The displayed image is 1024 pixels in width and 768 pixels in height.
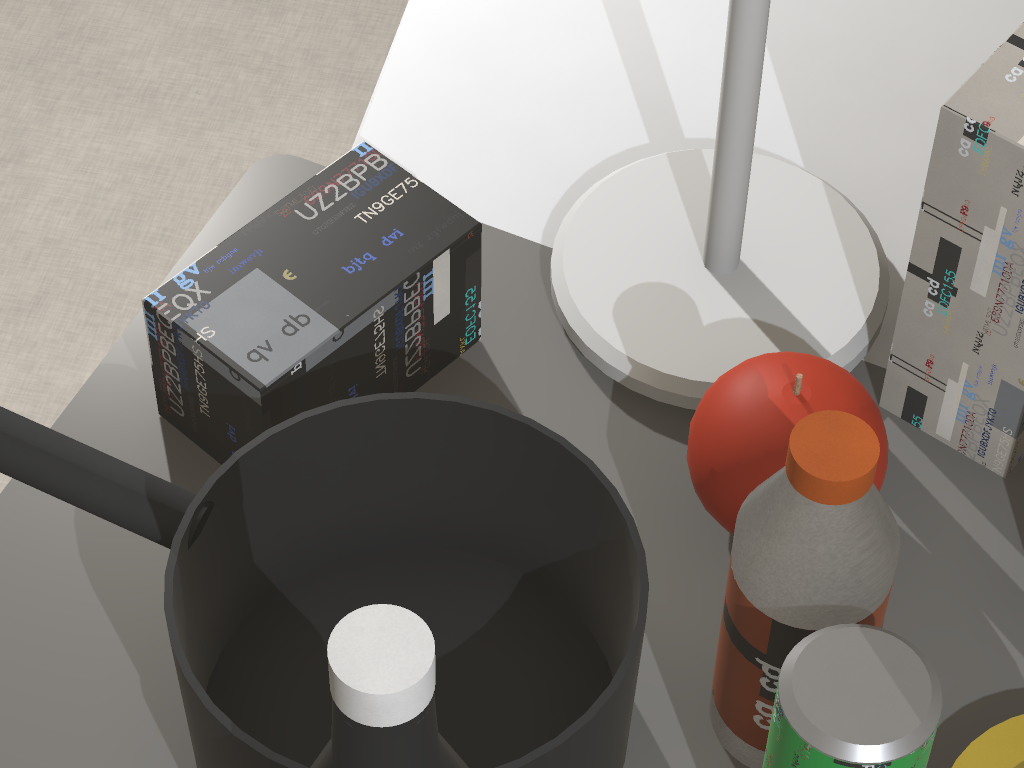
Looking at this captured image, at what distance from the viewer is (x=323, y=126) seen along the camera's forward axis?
84.29 inches

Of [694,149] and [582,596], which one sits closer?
[582,596]

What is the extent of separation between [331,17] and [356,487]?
52.35 inches

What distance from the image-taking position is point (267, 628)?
964 mm

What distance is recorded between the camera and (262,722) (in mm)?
937

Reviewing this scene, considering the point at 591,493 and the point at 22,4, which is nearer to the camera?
the point at 591,493

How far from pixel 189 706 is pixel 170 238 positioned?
1.228 m

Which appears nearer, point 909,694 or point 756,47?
point 909,694

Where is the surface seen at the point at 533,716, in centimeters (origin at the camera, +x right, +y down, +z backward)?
(0.8, 12.6, -94.0)

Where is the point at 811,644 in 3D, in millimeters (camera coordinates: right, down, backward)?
(98, 85, -808)

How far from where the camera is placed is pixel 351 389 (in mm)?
1002

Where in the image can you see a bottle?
(800,569)

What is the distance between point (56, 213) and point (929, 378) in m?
1.203

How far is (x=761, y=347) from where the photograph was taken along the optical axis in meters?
1.041

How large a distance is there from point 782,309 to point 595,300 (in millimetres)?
80

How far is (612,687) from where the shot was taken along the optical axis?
842 mm

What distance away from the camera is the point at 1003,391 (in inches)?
38.84

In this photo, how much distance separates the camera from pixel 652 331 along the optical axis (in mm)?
1045
